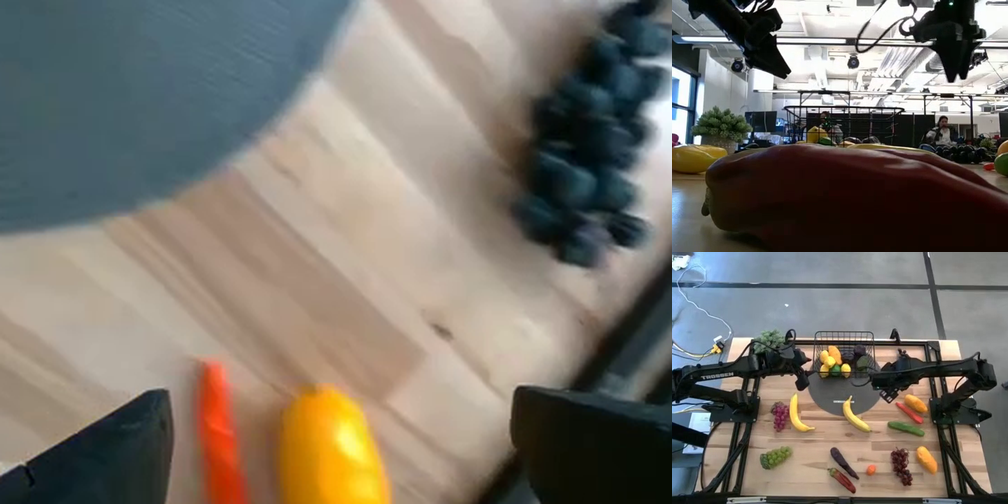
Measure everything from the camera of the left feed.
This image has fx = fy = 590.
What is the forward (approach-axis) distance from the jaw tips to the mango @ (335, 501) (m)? 0.119 m
